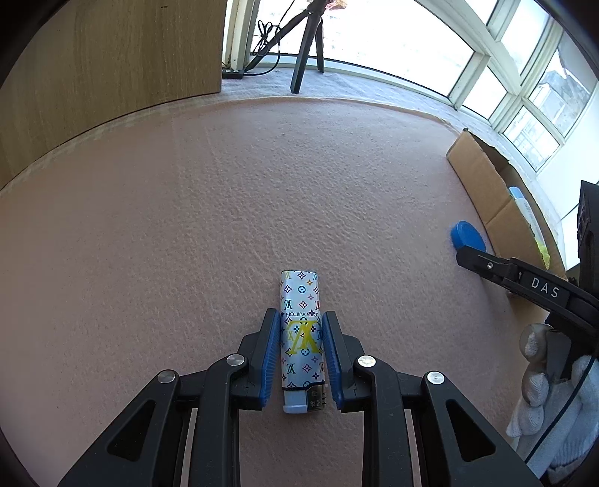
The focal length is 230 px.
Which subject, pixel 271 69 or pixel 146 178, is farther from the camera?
pixel 271 69

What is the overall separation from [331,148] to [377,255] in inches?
5.06

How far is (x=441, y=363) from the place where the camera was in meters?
0.14

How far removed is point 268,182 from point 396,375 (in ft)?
0.53

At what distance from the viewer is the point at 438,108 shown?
537mm

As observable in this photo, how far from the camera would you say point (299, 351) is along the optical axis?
0.352 feet

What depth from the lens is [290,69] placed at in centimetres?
36.4

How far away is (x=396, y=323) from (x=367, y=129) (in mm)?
253

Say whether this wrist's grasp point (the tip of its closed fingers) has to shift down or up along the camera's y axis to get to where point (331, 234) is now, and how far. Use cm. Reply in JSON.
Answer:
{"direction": "up", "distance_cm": 5.0}

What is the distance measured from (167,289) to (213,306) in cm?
3.2

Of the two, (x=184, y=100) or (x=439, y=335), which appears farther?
(x=184, y=100)

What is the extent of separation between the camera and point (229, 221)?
0.507ft

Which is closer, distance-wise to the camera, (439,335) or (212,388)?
(212,388)

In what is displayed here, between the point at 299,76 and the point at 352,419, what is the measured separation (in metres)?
0.41

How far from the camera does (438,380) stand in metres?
0.06

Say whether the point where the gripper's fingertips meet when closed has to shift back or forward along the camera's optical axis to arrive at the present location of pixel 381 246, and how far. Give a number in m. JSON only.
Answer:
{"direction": "forward", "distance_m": 0.044}

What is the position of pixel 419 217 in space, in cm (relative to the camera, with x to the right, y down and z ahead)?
(11.7, -3.7, 20.4)

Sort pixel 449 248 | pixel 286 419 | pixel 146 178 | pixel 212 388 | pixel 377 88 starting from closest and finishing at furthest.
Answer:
pixel 212 388 → pixel 286 419 → pixel 146 178 → pixel 449 248 → pixel 377 88

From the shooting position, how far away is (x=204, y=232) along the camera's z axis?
0.15 m

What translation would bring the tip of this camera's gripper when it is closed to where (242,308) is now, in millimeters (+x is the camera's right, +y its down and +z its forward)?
(-33, -4, -2)

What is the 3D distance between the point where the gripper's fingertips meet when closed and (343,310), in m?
0.03

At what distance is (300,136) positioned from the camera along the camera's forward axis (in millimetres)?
224

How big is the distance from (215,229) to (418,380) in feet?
0.48

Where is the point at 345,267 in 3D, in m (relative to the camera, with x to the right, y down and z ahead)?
(0.031, 0.009, 0.157)

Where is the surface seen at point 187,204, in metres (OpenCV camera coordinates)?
(-0.084, -0.037, 0.154)

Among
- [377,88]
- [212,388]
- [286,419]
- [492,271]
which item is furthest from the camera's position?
[377,88]

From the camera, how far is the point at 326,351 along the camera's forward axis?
9.5cm
